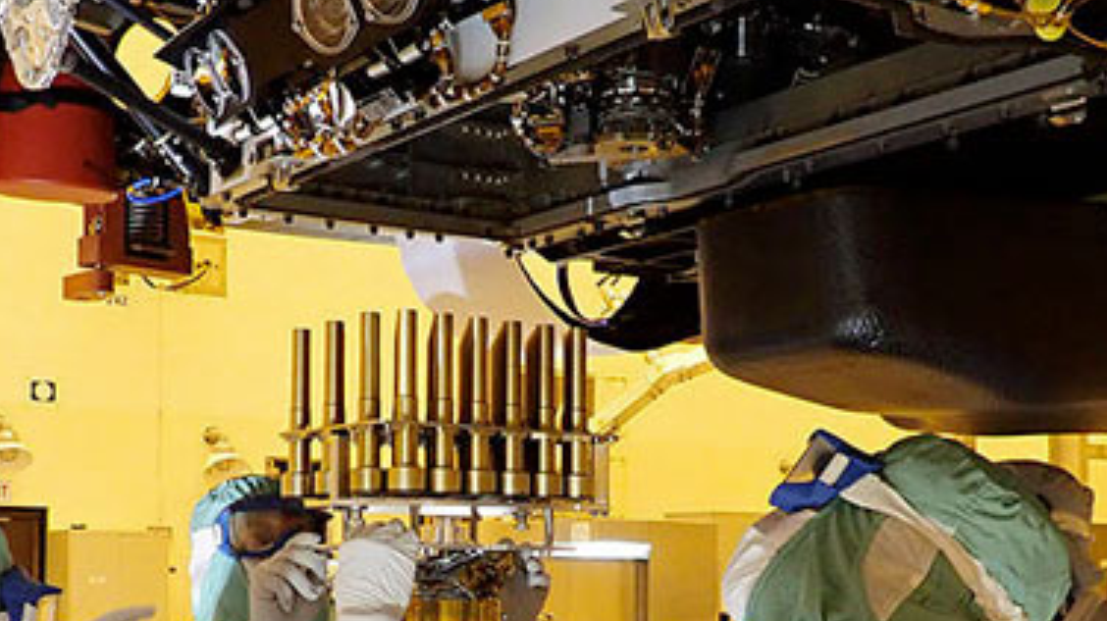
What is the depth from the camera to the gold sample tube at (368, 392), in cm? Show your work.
Edge pixels: (374, 312), (368, 497)
True span across the line of sight: about 26.9 cm
Span in the image = sqrt((374 - 368)^2 + (497 - 312)^2) = 185 px
Focal length: about 1650 px
Distance = focal length * true span / span in the image = 1650 * 26.9 / 185 = 239.9 cm
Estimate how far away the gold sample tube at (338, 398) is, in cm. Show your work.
Edge pixels: (335, 320), (338, 498)
True span across the line of sight: about 26.5 cm
Span in the image = sqrt((338 - 335)^2 + (498 - 320)^2) = 178 px
Distance = focal length * true span / span in the image = 1650 * 26.5 / 178 = 245.6 cm
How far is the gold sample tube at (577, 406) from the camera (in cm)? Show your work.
Edge pixels: (575, 330), (581, 502)
True span across the line of sight: about 25.7 cm
Span in the image = sqrt((581 - 575)^2 + (502 - 330)^2) = 172 px
Distance = focal length * true span / span in the image = 1650 * 25.7 / 172 = 246.5 cm
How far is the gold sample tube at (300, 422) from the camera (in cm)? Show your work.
Edge pixels: (305, 327), (300, 496)
True span across the line of sight: about 26.4 cm
Span in the image = sqrt((305 - 300)^2 + (496 - 327)^2) = 169 px
Distance = focal length * true span / span in the image = 1650 * 26.4 / 169 = 257.8 cm
